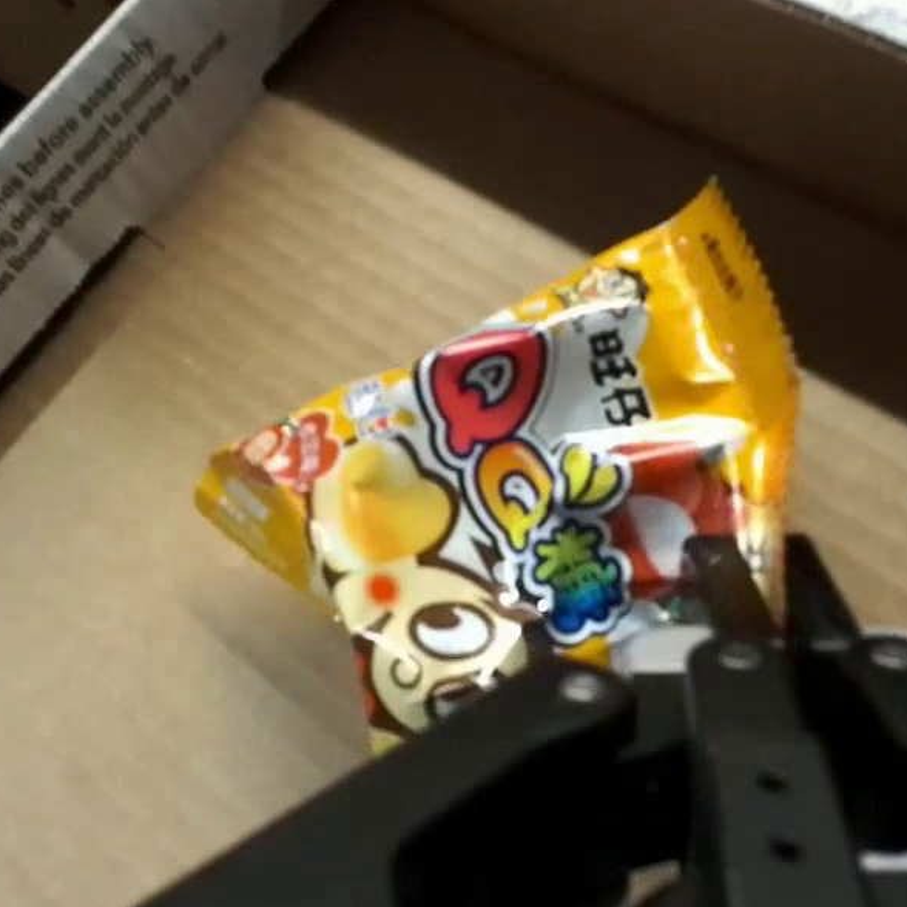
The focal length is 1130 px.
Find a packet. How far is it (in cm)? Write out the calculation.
Location: (475, 499)
Edge pixels: (331, 611), (791, 362)
Size in pixels = sqrt((791 - 331)^2 + (611 - 362)^2) = 523 px
Actual size ≈ 7.3 cm
Distance from the camera = focal length * actual size / size in pixels = 1130 * 7.3 / 523 = 15.8 cm
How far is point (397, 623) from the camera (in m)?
0.157
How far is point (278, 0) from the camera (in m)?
0.256
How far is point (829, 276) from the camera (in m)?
0.215
